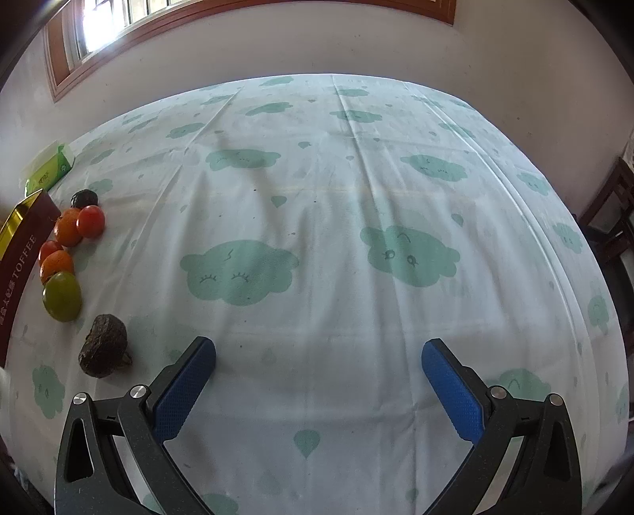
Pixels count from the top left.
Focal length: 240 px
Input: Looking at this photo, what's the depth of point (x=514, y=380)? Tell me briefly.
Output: Somewhere near 9.7 cm.
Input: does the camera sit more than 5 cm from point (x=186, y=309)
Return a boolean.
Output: true
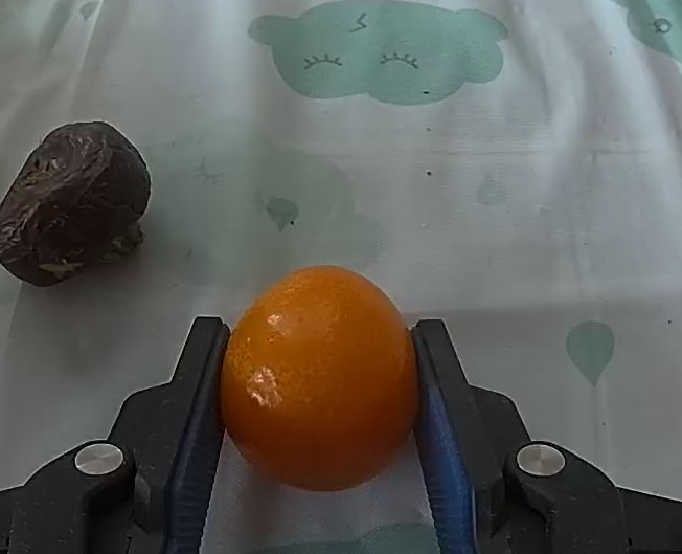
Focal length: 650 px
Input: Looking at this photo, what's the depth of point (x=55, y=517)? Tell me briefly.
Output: Somewhere near 6.7 cm.
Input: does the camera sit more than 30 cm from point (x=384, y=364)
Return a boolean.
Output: false
